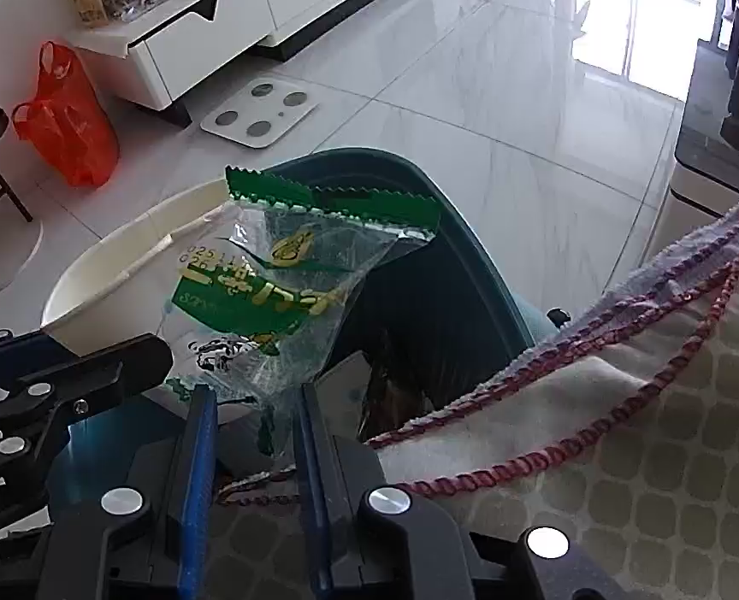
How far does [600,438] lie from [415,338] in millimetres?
198

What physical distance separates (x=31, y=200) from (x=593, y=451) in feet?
5.551

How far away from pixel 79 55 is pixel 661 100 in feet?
5.727

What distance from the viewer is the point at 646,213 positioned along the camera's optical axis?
1.078 metres

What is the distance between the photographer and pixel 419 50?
61.26 inches

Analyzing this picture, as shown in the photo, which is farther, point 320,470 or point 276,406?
point 276,406

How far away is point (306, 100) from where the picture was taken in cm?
145.4

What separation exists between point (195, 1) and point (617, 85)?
1258mm

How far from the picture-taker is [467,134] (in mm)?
1285

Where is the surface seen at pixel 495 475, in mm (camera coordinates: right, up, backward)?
(28, -36, -105)

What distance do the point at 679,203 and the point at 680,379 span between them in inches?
26.25

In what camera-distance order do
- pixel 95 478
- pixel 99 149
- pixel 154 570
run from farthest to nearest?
pixel 99 149, pixel 95 478, pixel 154 570

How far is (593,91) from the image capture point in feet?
4.446

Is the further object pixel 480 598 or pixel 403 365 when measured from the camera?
pixel 403 365

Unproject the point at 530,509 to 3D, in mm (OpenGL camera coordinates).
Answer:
(35, -42, -99)

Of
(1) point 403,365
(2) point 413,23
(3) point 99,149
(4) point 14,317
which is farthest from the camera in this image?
(2) point 413,23

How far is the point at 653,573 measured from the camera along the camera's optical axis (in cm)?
8.6

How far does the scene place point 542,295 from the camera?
0.986 metres

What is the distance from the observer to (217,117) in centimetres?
146.0

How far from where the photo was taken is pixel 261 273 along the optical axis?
0.399ft

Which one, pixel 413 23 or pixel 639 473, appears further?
pixel 413 23

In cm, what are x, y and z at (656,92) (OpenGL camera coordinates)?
(90.6, 58.8, -133.7)

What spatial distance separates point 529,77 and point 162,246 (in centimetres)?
151.5
